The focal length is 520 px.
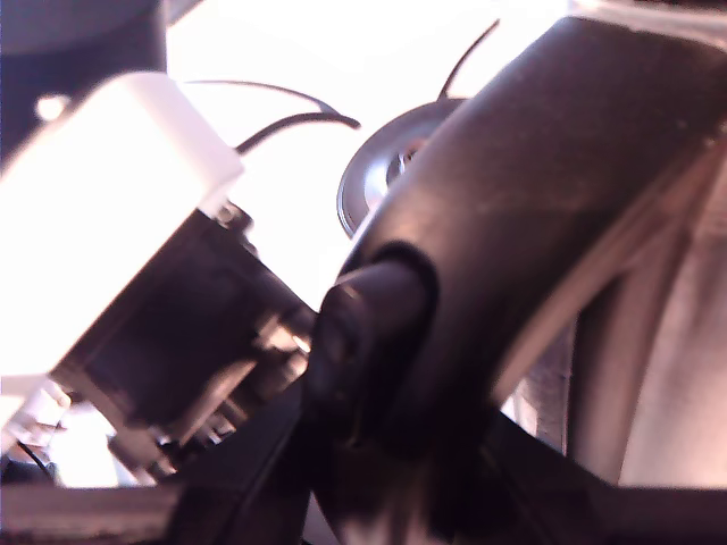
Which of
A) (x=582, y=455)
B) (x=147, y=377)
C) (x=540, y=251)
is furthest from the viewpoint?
(x=147, y=377)

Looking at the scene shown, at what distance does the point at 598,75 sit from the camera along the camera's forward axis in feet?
0.267

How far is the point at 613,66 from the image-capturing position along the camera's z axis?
3.19 inches

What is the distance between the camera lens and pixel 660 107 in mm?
77

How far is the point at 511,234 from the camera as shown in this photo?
0.078m

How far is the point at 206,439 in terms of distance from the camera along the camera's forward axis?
6.07 inches

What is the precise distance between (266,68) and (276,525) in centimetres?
52.0

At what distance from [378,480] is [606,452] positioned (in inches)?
2.11

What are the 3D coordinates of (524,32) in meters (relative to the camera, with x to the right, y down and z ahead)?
(0.127, -0.199, 0.429)

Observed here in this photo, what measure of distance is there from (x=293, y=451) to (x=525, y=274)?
0.178 feet

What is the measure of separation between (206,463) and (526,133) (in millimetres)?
74

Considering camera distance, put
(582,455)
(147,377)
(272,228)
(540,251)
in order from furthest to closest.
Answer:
(272,228), (147,377), (582,455), (540,251)

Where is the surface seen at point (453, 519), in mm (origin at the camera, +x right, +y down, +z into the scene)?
(14, 42, 88)

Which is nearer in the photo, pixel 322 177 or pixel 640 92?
pixel 640 92

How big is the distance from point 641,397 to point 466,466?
4.2 cm

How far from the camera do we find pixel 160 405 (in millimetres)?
151

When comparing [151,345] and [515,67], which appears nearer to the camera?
[515,67]

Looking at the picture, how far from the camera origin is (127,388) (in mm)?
150

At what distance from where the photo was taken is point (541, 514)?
2.77 inches

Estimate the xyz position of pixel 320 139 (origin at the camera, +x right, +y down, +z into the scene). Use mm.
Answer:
(-43, -116, 450)

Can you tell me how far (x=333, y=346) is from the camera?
3.21 inches

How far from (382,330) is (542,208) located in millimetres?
30

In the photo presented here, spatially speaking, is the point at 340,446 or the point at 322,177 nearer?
the point at 340,446
